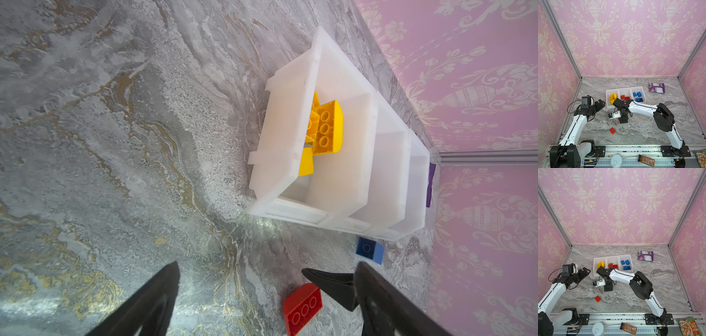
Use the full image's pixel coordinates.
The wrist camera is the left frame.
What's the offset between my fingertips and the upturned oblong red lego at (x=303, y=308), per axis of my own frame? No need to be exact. Shift 48 mm right, 177 mm down and 78 mm forward.
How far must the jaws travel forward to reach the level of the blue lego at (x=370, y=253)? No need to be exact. 179 mm more.
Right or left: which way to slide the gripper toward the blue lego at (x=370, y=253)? Right, as far as I can tell.
